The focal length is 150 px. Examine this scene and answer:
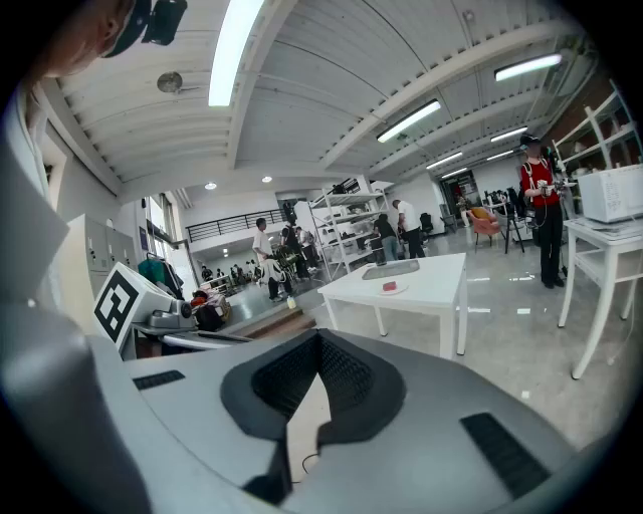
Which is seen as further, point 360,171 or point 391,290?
point 360,171

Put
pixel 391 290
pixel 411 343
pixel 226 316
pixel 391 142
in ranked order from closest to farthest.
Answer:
pixel 391 290 → pixel 411 343 → pixel 226 316 → pixel 391 142

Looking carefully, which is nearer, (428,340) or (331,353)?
(331,353)

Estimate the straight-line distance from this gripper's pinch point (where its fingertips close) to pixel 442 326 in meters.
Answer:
0.612

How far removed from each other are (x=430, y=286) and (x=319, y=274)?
3490 millimetres

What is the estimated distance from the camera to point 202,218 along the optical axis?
4.495 meters

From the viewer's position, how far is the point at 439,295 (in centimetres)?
45.7

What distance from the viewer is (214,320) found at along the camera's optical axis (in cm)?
202.8

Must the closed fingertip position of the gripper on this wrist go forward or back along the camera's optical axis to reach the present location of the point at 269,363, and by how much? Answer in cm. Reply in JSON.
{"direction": "back", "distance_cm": 4.6}

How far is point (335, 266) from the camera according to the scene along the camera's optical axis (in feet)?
10.107

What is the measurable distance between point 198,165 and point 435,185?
23.094ft

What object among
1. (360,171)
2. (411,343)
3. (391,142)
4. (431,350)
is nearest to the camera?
(431,350)

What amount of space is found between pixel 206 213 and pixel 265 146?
156.50 inches

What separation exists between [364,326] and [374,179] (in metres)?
4.666

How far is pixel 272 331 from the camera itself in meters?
1.993

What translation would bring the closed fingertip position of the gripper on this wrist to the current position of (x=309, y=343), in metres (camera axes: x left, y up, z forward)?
(0.000, -0.006, -0.015)

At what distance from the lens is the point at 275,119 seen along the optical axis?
165.3cm

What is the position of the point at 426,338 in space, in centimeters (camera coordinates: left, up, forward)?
(-95.3, -75.2, 109.2)

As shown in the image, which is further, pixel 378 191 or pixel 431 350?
pixel 378 191

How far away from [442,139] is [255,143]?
434.4 cm

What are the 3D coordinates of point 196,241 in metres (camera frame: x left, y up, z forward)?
(4.304, 0.473, 4.432)

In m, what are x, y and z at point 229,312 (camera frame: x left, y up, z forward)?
(1.911, -1.225, 2.826)

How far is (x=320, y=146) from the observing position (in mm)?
2600

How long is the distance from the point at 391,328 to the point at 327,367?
1684 mm

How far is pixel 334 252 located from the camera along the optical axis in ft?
9.581

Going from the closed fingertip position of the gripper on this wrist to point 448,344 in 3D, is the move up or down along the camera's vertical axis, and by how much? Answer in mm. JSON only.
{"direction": "down", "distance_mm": 298}

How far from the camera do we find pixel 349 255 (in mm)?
2812
